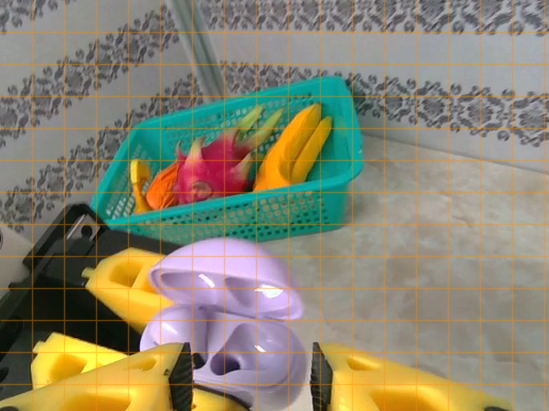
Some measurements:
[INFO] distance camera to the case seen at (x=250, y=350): 5 inches
